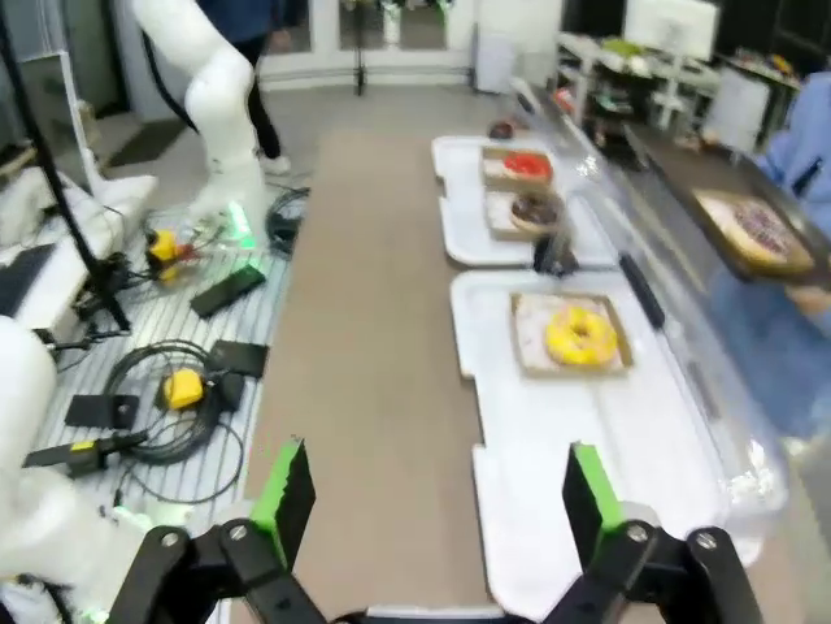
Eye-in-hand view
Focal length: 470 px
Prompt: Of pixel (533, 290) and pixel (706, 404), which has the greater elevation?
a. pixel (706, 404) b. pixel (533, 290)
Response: a

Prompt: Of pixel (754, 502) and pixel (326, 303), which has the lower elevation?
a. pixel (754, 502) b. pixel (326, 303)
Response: b

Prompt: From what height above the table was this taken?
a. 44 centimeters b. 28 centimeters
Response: a

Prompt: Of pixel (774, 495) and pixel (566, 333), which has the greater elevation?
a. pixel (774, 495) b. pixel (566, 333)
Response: a

